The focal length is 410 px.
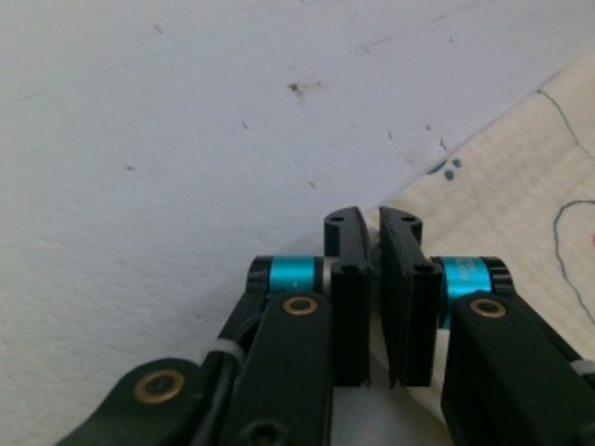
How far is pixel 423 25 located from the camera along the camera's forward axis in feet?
0.61

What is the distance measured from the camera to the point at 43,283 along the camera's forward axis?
0.10 meters

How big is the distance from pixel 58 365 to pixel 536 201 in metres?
0.14

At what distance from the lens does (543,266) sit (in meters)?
0.11

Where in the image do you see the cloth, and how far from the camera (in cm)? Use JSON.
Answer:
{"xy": [588, 186], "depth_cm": 14.3}

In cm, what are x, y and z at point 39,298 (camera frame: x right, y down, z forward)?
(-6.2, 1.8, 10.3)

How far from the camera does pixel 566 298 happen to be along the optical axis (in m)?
0.10

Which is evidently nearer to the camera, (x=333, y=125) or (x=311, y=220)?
(x=311, y=220)

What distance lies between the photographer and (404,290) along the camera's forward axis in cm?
7.7

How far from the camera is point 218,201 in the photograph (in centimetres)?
12.4

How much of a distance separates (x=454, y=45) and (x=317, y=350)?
175 millimetres

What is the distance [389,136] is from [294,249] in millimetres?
61

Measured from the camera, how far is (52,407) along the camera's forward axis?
3.61 inches

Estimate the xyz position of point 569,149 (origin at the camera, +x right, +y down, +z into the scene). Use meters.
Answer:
(0.111, -0.030, 0.155)

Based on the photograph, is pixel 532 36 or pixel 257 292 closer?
pixel 257 292

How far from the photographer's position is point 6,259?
0.11 meters

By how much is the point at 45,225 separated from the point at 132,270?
0.03 meters

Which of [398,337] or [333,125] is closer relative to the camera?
[398,337]
